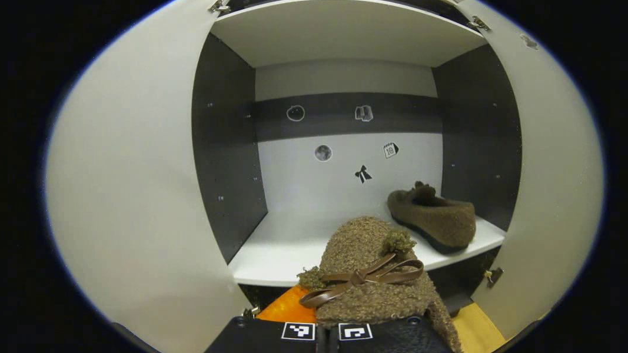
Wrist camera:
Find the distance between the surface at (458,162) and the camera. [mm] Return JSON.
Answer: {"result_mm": 376}
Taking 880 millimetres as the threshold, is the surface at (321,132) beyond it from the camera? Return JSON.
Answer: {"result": false}
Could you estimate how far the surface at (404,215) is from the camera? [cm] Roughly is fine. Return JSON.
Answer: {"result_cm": 32}
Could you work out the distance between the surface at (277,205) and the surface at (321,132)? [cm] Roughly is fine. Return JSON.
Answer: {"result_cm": 25}
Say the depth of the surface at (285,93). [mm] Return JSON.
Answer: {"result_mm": 437}
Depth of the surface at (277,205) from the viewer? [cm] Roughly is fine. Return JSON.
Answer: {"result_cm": 50}
